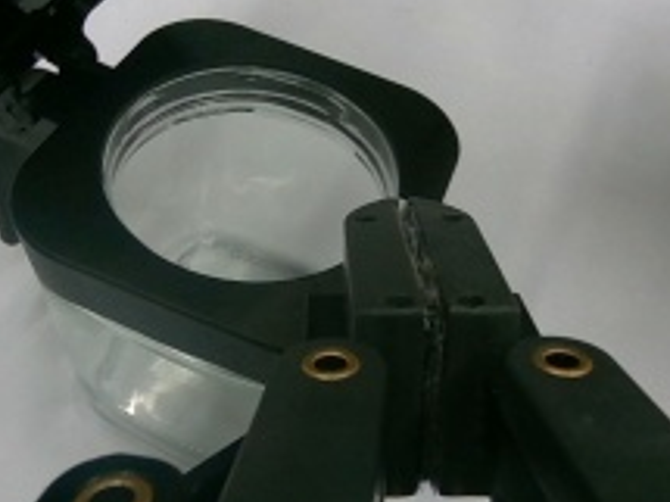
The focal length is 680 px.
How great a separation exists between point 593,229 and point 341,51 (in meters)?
0.127

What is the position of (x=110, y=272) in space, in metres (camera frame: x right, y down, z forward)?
(-0.038, 0.004, 0.115)

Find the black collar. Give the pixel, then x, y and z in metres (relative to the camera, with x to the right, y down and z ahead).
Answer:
[166,275], at (-0.029, 0.004, 0.117)

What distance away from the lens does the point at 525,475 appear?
2.98 inches

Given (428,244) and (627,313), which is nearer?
(428,244)

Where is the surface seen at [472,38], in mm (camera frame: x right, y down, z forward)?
(63, -96, 308)

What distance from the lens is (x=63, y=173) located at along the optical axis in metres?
0.126

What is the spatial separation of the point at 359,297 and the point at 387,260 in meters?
0.012

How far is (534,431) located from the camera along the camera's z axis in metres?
0.068

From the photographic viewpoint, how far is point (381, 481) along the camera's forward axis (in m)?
0.066

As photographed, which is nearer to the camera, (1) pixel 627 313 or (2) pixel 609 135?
(1) pixel 627 313

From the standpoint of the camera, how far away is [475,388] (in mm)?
84

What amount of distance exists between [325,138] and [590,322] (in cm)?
12.0

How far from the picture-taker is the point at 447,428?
0.085 metres

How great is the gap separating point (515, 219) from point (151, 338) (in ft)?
0.533

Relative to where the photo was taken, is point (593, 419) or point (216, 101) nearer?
point (593, 419)

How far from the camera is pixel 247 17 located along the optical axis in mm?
294

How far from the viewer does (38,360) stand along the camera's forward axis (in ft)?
0.624
